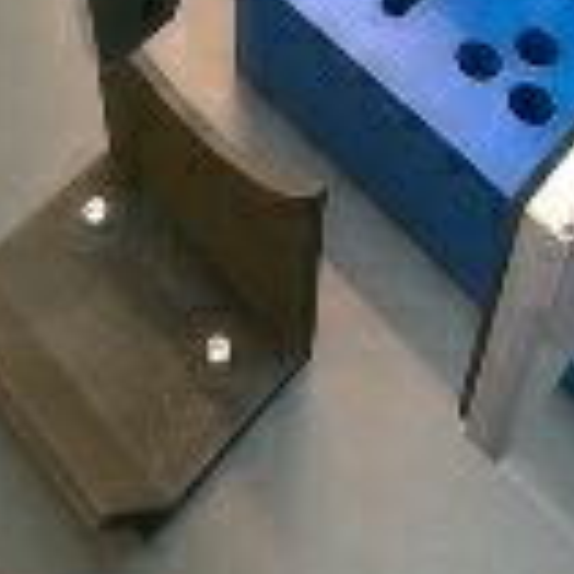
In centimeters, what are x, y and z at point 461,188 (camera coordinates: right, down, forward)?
(6.8, -2.8, 33.8)

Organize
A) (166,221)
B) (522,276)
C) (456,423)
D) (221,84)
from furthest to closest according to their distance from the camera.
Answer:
(221,84) → (166,221) → (456,423) → (522,276)

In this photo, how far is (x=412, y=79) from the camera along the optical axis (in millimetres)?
349

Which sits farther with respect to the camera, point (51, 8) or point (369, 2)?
point (51, 8)

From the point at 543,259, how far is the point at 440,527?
216 millimetres

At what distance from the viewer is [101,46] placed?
149mm

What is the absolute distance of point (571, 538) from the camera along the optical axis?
312 mm

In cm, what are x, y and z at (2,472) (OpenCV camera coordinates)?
(-10.7, 5.3, 31.6)

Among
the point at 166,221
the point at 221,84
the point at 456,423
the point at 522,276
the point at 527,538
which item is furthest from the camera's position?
the point at 221,84

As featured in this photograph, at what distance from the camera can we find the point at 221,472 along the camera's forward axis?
12.57 inches

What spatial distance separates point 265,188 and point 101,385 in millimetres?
87

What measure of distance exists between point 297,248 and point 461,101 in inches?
3.49

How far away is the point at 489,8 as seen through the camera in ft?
1.219

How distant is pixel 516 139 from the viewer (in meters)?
0.335

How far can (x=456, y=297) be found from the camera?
362 millimetres

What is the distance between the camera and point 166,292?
0.349 m

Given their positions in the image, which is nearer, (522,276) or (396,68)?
(522,276)

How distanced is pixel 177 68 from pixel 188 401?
0.149m

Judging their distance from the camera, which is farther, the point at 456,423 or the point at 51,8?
the point at 51,8

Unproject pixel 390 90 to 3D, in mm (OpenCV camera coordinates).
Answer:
(41, -59, 346)

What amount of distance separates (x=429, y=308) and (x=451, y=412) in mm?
38

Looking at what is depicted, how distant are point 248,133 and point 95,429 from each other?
0.140 metres

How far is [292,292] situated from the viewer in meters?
0.320
